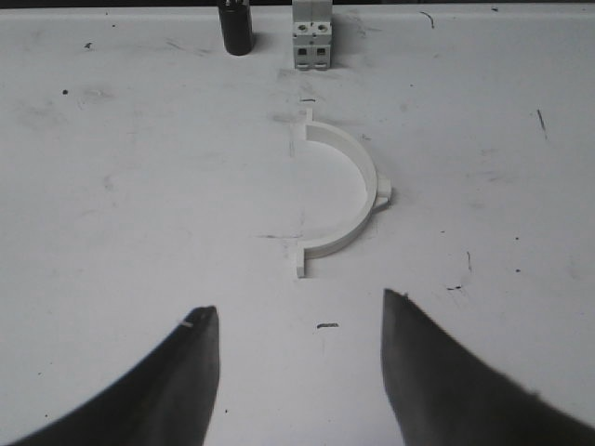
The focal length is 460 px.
In the gripper's forward direction, the gap from the tips to the curved strip at pixel <319, 132> measures 30.0 cm.
Lining my fingers up with the curved strip at pixel <319, 132> takes a sideways move of 1.6 cm right.
